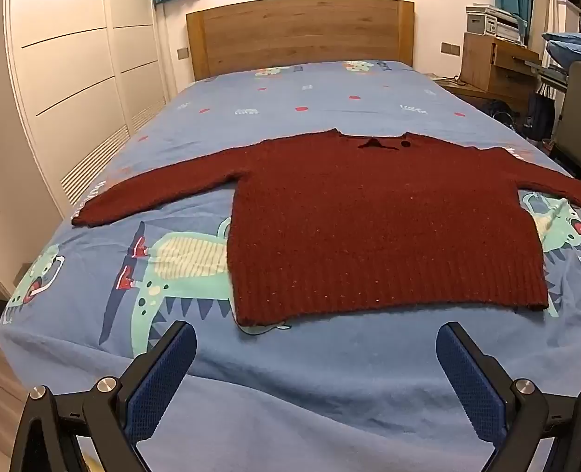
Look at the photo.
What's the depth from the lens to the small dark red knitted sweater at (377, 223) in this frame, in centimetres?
40.9 cm
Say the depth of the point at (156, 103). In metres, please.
1.731 m
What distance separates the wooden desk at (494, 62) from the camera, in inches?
51.7 in
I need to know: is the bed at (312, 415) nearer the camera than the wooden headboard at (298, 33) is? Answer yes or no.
Yes
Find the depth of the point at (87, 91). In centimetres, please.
100.6 cm
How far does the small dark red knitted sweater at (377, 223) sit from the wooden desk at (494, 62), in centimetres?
190.8 cm
